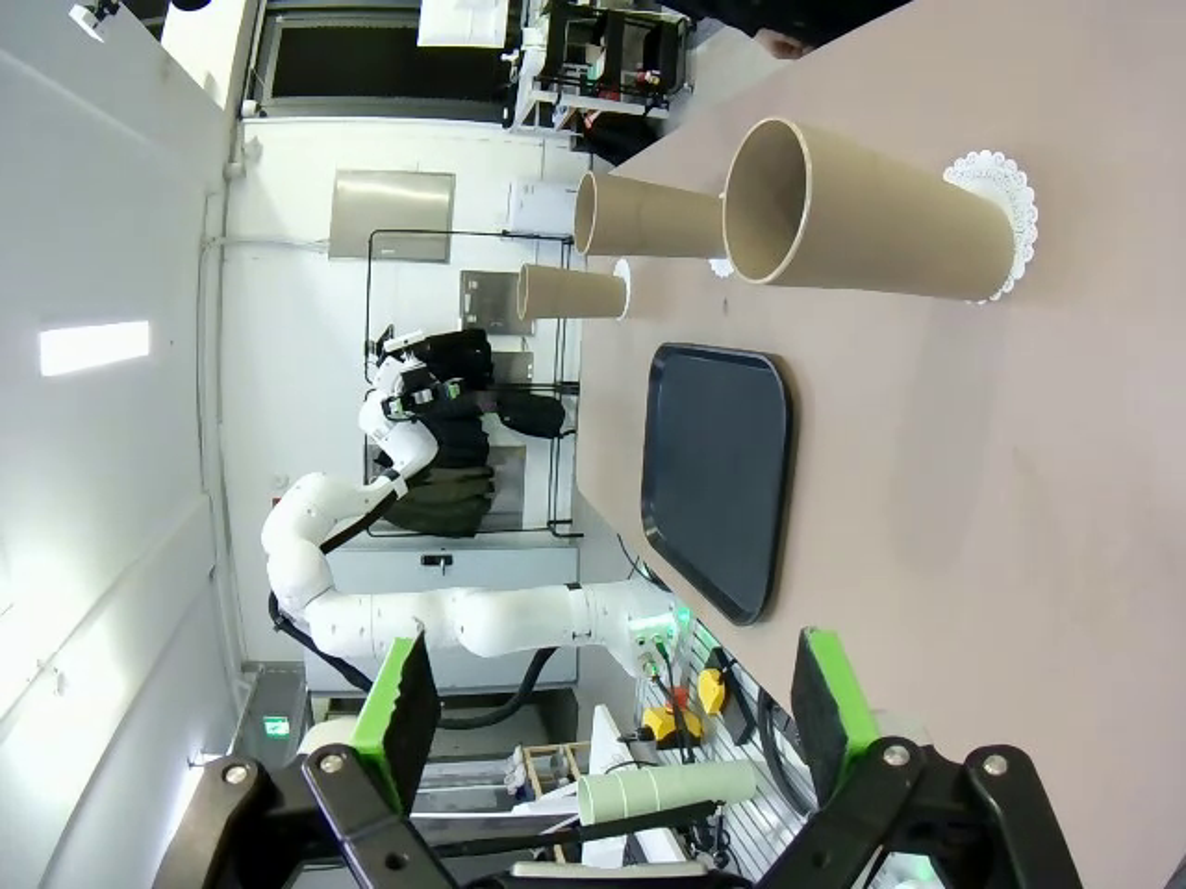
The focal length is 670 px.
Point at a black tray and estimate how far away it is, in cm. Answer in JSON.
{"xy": [718, 402], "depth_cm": 70.9}
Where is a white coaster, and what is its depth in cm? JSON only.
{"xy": [986, 175], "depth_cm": 33.3}
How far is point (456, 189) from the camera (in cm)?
400.2
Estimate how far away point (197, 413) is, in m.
3.599
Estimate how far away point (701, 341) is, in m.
0.749
